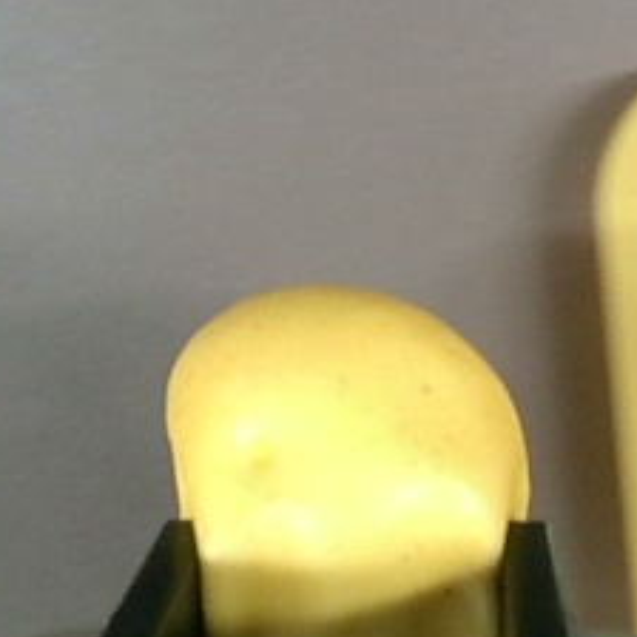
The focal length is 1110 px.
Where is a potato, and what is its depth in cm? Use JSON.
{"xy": [339, 501], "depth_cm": 14.2}
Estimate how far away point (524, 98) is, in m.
0.277
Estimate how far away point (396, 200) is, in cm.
28.0
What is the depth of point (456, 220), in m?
0.280
